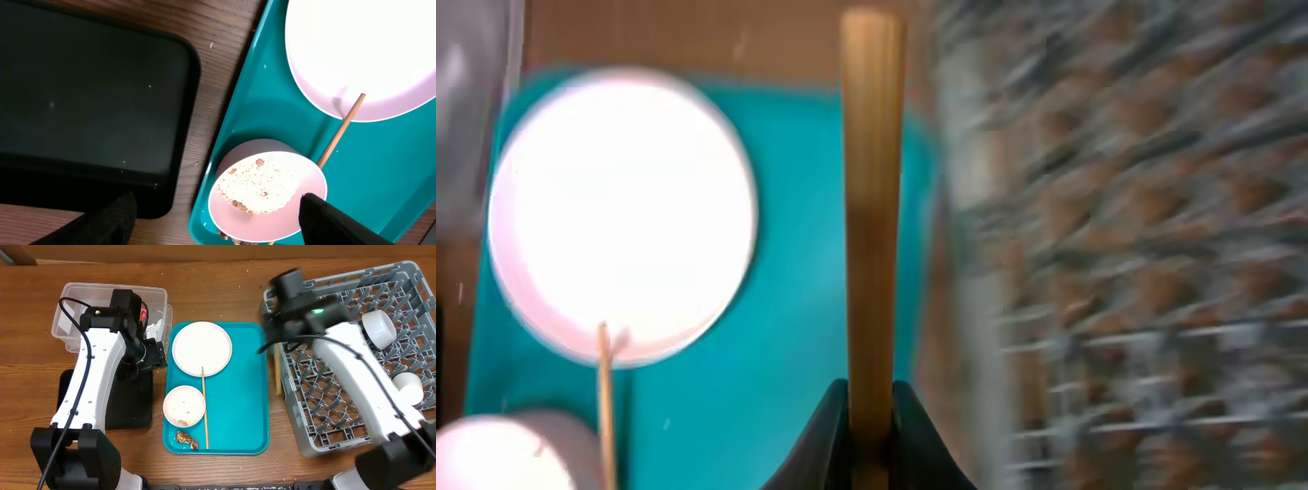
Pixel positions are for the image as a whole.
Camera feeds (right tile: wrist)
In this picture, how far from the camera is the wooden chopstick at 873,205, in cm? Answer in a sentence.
In camera coordinates, the wooden chopstick at 873,205 has a depth of 6.2 cm.
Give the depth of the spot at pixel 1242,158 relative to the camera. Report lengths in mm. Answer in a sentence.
Measured from the camera, the spot at pixel 1242,158 is 259 mm away.
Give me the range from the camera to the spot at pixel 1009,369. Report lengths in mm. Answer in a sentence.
Along the camera's viewing axis, the spot at pixel 1009,369 is 275 mm out.
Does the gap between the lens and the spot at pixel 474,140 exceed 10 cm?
Yep
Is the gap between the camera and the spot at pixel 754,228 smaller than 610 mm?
Yep
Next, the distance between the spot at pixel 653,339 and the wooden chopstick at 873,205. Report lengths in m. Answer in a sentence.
The actual distance between the spot at pixel 653,339 and the wooden chopstick at 873,205 is close to 0.287 m.
